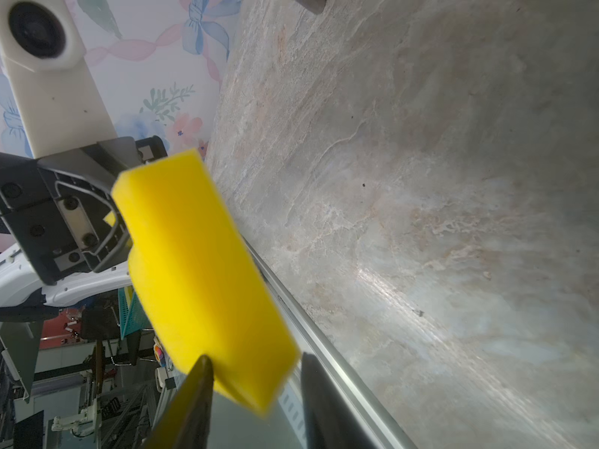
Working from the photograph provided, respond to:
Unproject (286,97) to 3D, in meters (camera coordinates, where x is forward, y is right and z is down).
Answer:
(0.396, -0.024, -0.187)

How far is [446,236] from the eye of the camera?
238 mm

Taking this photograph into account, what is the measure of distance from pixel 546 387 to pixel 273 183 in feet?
1.102

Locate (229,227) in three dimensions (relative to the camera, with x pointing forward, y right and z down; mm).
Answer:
(84, -25, 1)

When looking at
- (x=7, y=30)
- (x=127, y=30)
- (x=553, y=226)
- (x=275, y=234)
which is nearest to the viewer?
(x=7, y=30)

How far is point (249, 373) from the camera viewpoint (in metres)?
0.081

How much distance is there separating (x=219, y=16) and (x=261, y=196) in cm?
42.4

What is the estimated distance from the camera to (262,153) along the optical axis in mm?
435

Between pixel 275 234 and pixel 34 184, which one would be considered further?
pixel 275 234

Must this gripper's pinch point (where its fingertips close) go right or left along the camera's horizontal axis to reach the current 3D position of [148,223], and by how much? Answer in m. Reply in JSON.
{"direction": "left", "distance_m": 0.028}

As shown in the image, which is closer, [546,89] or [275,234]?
[546,89]

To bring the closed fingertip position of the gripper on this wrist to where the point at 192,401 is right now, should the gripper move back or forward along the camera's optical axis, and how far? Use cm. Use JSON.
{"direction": "back", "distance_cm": 2.7}

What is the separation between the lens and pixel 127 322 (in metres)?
0.911

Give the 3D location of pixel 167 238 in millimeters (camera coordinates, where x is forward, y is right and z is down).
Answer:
(71, -41, 4)

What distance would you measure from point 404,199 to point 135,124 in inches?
22.74

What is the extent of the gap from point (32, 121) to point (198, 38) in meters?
0.542

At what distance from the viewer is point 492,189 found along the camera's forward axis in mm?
219

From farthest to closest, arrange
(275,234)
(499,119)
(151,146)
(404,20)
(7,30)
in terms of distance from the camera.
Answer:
(275,234) > (404,20) > (499,119) > (151,146) > (7,30)

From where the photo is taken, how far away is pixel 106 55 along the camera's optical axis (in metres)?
0.440

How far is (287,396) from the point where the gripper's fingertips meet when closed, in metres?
0.315

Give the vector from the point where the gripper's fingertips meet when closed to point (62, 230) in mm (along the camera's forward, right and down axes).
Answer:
(36, -124, -47)

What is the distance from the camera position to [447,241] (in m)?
0.237

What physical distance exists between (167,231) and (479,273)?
234 millimetres

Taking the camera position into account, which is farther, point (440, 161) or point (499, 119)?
point (440, 161)

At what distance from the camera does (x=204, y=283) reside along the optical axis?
3.02 inches

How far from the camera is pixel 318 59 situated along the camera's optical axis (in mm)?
353

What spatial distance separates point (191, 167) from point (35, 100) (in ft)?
0.412
